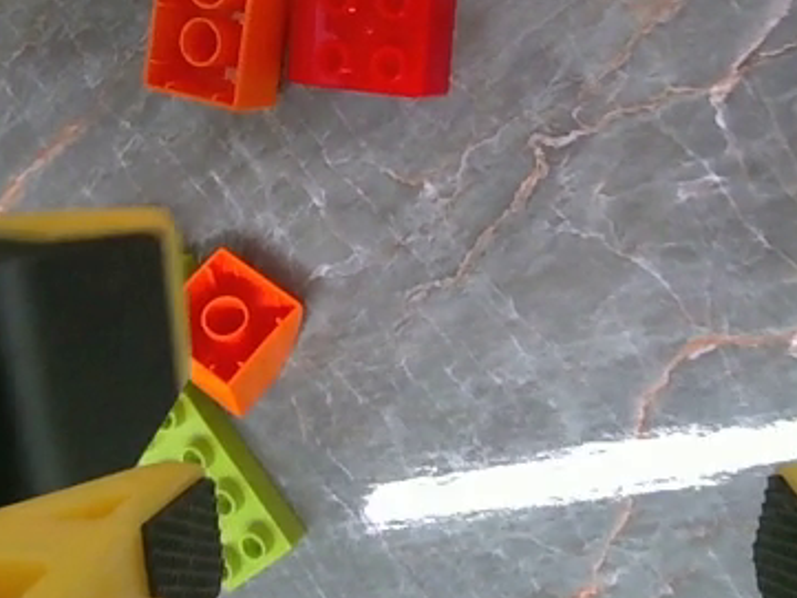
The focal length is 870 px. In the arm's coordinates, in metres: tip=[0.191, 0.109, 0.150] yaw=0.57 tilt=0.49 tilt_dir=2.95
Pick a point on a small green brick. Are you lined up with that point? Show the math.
Small green brick: pixel (261, 528)
Going straight down, the gripper lands at: (677, 253)
Error right in the picture ≈ -0.121 m
Error up in the picture ≈ -0.093 m
Picture right, in the arm's axes = (cos(yaw), sin(yaw)) = (cos(0.57), sin(0.57)) = (0.842, 0.540)
Picture up, in the arm's axes = (-sin(yaw), cos(yaw)) = (-0.540, 0.842)
Move = error right × picture right + error up × picture up = -0.121 × (0.842, 0.540) + (-0.093) × (-0.540, 0.842) = (-0.052, -0.144) m
New position = tip + move = (0.191, 0.109) + (-0.052, -0.144) = (0.139, -0.035) m
Distance to move = √((-0.052)² + (-0.144)²) = 0.153 m
Lined up (within 0.02 m)? 0.153 ≥ 0.02, so no
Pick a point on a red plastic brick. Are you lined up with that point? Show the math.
Red plastic brick: pixel (369, 29)
Going straight down, the gripper lands at: (677, 253)
Error right in the picture ≈ -0.077 m
Error up in the picture ≈ 0.056 m
Picture right, in the arm's axes = (cos(yaw), sin(yaw)) = (cos(0.57), sin(0.57)) = (0.842, 0.540)
Picture up, in the arm's axes = (-sin(yaw), cos(yaw)) = (-0.540, 0.842)
Move = error right × picture right + error up × picture up = -0.077 × (0.842, 0.540) + 0.056 × (-0.540, 0.842) = (-0.095, 0.006) m
New position = tip + move = (0.191, 0.109) + (-0.095, 0.006) = (0.096, 0.115) m
Distance to move = √((-0.095)² + 0.006²) = 0.095 m
Lined up (within 0.02 m)? 0.095 ≥ 0.02, so no
